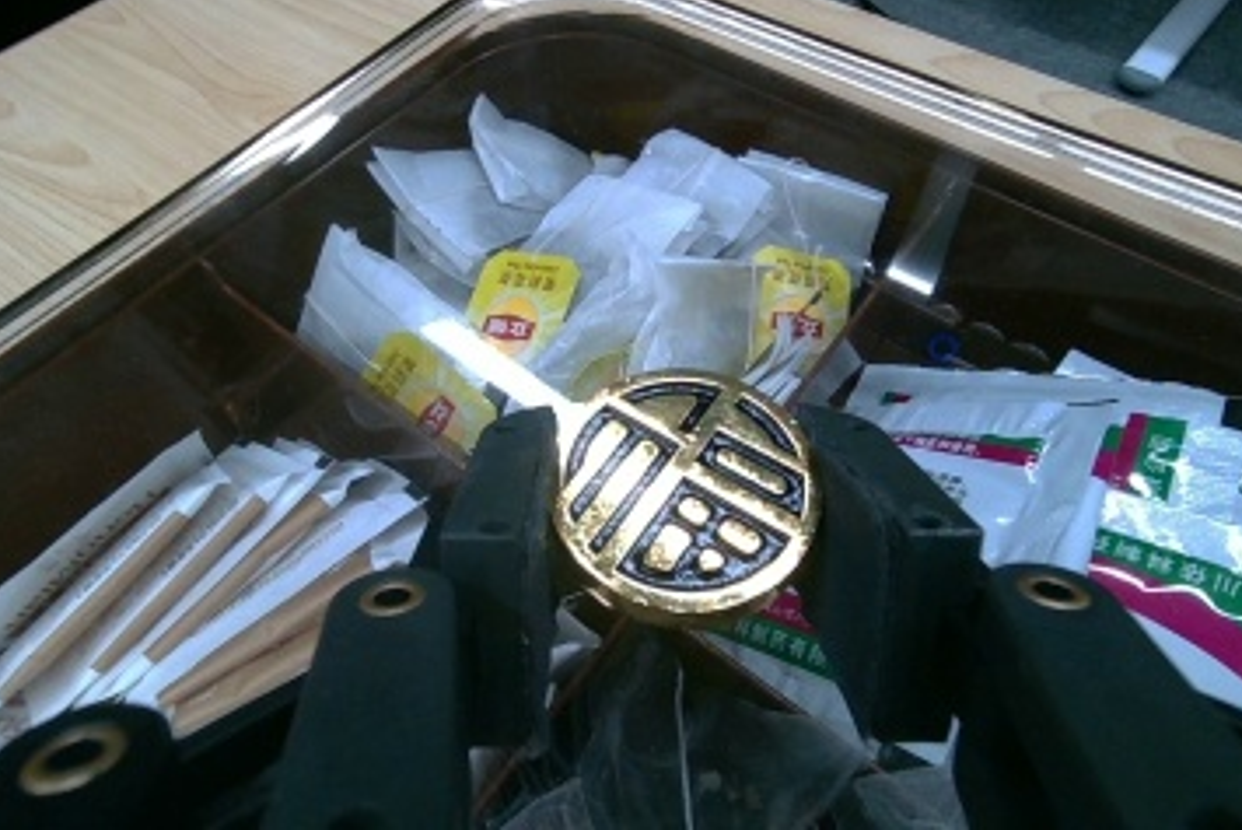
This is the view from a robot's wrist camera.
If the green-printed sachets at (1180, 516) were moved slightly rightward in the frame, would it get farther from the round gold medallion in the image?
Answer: yes
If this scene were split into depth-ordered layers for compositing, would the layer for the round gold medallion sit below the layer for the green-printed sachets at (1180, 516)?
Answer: no
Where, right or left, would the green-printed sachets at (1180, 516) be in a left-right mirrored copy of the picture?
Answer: left
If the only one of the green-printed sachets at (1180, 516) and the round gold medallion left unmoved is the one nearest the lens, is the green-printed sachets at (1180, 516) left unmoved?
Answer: no
